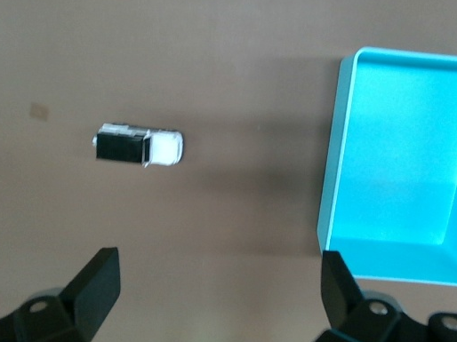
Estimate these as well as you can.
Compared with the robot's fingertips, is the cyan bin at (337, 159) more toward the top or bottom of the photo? Top
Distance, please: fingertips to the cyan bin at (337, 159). 13.4 inches
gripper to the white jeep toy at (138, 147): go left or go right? Left
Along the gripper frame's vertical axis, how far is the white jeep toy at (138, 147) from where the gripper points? 0.2 inches up
